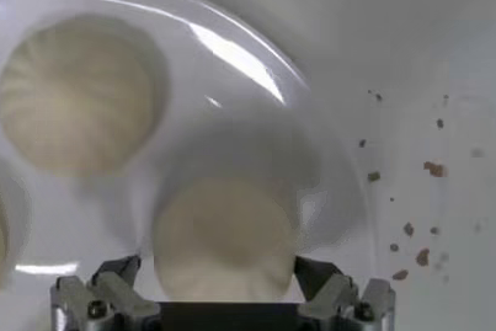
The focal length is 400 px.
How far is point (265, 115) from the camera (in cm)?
23.3
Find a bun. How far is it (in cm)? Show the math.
Location: (83, 94)
Edges: (80, 16), (80, 175)
Apparent size = 175 - 16 = 159 px
Physical size ≈ 8.6 cm
Distance = focal length × physical size / apparent size = 400 × 8.6 / 159 = 21.6 cm
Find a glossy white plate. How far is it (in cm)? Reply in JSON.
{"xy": [241, 53], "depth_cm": 22.3}
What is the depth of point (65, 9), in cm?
21.6
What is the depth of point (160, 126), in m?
0.234
